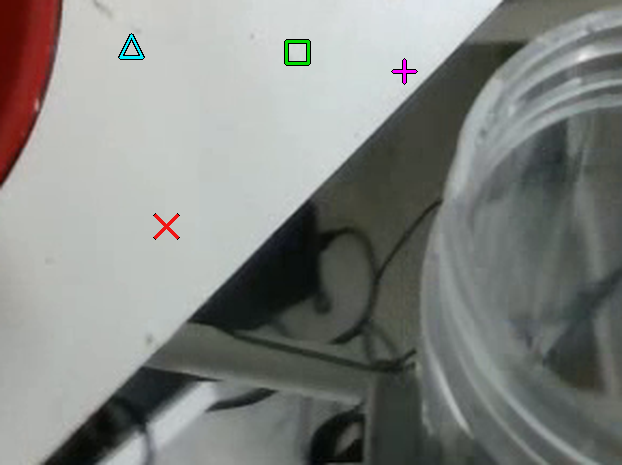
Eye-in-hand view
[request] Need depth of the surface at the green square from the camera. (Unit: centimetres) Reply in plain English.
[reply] In camera coordinates, the surface at the green square has a depth of 46.1 centimetres.
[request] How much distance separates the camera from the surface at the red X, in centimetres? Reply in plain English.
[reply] The distance between the lens and the surface at the red X is 41.4 centimetres.
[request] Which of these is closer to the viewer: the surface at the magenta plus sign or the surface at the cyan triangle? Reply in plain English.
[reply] Comparing how far the surface at the magenta plus sign and the surface at the cyan triangle are from the camera, the nearer is the surface at the cyan triangle.
